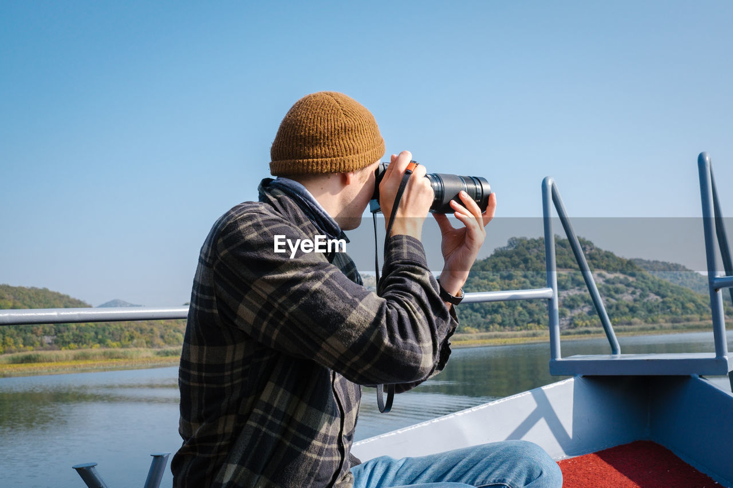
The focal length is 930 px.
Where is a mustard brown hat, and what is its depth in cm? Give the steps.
Location: (325, 137)
Edges: (270, 150), (377, 127)
Size in pixels = √((377 − 270)² + (150 − 127)²) = 109 px
True size ≈ 19.6 cm
Distance = focal length × true size / size in pixels = 930 × 19.6 / 109 = 167.2 cm
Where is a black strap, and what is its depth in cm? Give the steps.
Location: (376, 262)
Edges: (380, 412), (411, 161)
Size in pixels = √((411 − 380)² + (412 − 161)²) = 253 px
True size ≈ 49.6 cm
Distance = focal length × true size / size in pixels = 930 × 49.6 / 253 = 182.3 cm
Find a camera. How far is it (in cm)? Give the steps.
Location: (445, 189)
Edges: (374, 183), (490, 193)
Size in pixels = √((490 − 374)² + (193 − 183)²) = 116 px
True size ≈ 22.9 cm
Distance = focal length × true size / size in pixels = 930 × 22.9 / 116 = 183.6 cm
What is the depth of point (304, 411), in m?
1.523
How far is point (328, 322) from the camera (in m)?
1.467
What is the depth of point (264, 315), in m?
1.476
